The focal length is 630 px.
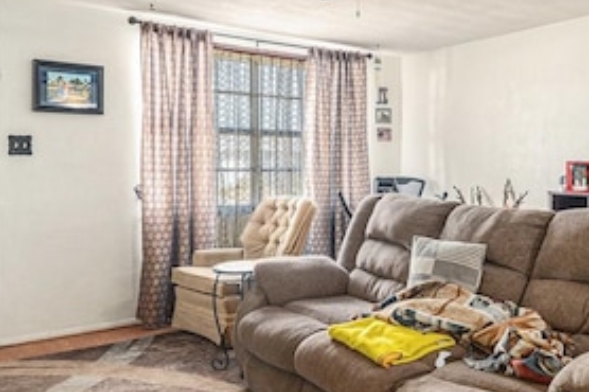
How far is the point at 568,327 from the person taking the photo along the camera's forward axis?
241cm

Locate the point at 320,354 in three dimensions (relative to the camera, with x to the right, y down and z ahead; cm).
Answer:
(13, 66, 267)

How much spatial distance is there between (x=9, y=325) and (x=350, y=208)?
8.92 feet

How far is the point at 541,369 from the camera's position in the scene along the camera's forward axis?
2.09 metres

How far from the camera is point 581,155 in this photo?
447 cm

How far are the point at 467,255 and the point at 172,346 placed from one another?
2.39 metres

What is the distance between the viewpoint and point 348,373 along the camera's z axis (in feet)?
8.10

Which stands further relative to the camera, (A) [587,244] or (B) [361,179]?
(B) [361,179]

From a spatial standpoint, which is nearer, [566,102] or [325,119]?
[566,102]

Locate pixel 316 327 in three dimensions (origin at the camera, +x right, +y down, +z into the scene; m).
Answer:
(0.13, 0.61, 2.98)

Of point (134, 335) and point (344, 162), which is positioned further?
point (344, 162)

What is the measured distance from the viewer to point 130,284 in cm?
521

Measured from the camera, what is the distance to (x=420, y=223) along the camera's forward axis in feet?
11.1

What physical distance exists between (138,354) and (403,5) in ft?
9.65

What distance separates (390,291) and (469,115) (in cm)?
292

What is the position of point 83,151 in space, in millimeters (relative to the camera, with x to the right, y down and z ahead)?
(-1460, -333, 5034)

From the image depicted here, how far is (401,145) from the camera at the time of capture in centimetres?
637

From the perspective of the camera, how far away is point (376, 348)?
2465mm

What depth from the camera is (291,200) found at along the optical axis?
510 centimetres

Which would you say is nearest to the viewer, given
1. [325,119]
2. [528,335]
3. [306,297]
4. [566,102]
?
[528,335]

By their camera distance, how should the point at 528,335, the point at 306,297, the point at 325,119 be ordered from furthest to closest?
1. the point at 325,119
2. the point at 306,297
3. the point at 528,335

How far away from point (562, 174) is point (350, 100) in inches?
85.1

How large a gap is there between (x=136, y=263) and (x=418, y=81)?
311 centimetres
